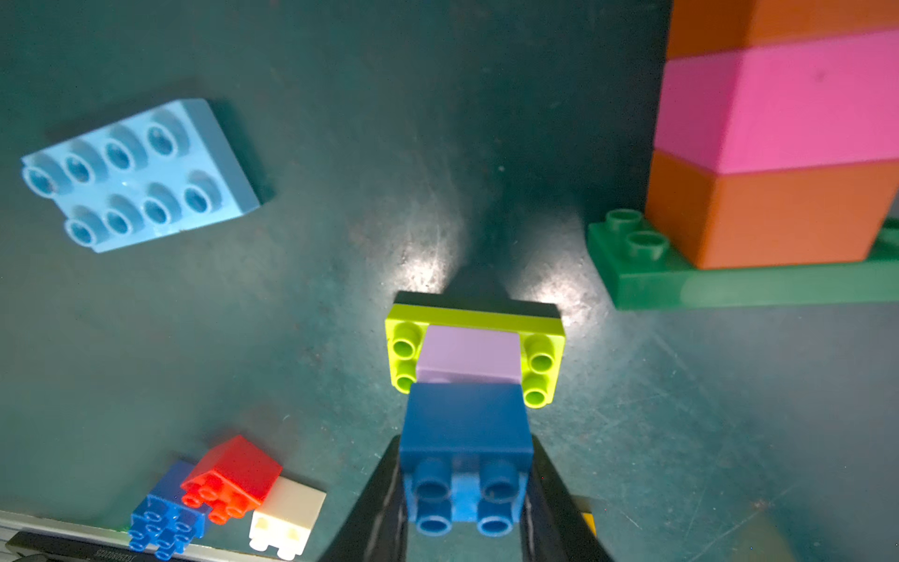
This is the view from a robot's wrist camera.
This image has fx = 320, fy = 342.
What is the true 3D distance from the blue brick at (x=148, y=178) to the lilac brick at (x=463, y=354), in m?
0.111 m

How much does the lilac brick at (x=463, y=354) measure along its longest side, in m?
0.030 m

